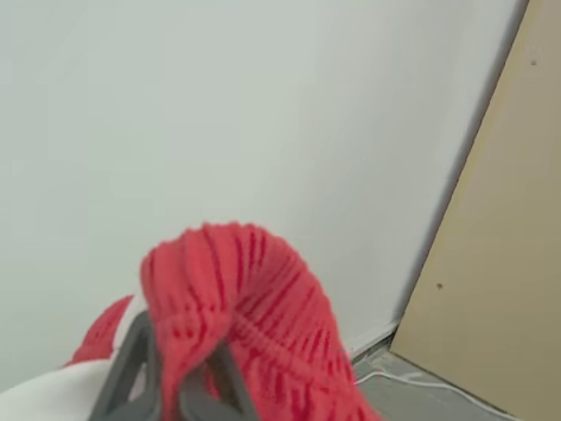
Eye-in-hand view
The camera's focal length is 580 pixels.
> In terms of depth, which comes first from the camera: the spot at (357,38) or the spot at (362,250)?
the spot at (357,38)
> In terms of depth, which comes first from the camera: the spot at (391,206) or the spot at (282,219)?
the spot at (282,219)
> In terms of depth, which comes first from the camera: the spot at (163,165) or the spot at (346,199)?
the spot at (163,165)
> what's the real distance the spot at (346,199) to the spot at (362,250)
17.0 cm
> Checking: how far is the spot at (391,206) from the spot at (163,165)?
69.2 cm
